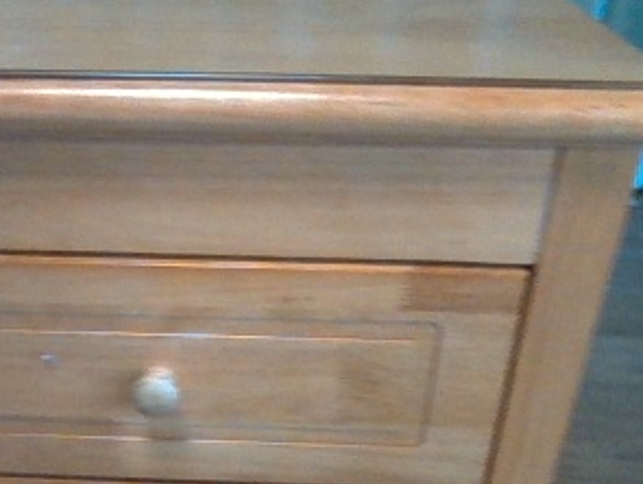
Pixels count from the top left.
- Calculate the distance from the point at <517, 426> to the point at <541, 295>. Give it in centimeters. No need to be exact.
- 8 centimeters.
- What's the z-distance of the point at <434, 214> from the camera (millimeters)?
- 424 millimeters.
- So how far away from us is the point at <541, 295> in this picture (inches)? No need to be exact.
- 18 inches.
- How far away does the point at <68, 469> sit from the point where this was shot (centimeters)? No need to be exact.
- 49 centimeters.
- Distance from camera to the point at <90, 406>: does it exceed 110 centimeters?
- Nope.
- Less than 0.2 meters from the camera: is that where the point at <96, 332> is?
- Nope.
